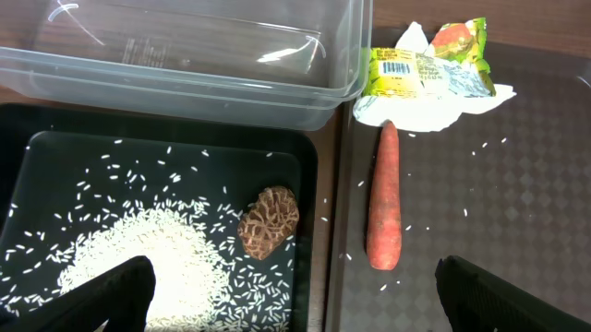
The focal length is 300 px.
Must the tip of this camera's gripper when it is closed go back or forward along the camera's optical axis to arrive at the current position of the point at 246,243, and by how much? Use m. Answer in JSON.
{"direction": "forward", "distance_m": 0.153}

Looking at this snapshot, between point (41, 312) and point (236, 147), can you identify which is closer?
point (41, 312)

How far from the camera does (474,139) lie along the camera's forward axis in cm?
30.5

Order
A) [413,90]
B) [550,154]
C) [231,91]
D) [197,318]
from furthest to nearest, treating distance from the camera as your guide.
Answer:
[550,154]
[413,90]
[197,318]
[231,91]

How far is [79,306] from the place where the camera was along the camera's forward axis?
6.4 cm

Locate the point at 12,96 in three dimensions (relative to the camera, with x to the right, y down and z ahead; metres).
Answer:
(-0.266, -0.065, 0.277)

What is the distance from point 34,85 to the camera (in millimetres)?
239

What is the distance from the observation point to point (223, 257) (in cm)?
26.0

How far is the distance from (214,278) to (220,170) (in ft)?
0.312

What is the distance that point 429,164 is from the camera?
11.59 inches

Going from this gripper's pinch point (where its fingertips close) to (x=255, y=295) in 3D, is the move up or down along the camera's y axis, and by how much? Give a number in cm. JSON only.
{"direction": "down", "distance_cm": 7.7}

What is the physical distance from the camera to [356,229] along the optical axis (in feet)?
0.900

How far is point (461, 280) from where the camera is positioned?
0.084m

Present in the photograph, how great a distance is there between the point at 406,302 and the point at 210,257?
0.582ft

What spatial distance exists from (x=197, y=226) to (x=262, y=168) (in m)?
0.078

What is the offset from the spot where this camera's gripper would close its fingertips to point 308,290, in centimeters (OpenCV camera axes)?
(1.0, 7.1, 15.7)

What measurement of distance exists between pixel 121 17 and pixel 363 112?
0.868ft

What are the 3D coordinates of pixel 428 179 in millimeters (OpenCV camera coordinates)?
(126, 13, 291)

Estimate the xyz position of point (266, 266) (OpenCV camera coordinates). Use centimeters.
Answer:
(-2.7, 8.8, 26.1)

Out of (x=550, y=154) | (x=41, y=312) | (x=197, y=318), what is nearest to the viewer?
(x=41, y=312)

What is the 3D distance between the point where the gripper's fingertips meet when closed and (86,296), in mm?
55

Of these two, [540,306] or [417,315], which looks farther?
[417,315]

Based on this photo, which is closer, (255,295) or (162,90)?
(162,90)

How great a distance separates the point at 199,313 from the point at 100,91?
0.642ft

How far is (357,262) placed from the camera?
26.8 centimetres

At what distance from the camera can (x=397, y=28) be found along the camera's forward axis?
326mm

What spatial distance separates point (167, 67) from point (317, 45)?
0.153 m
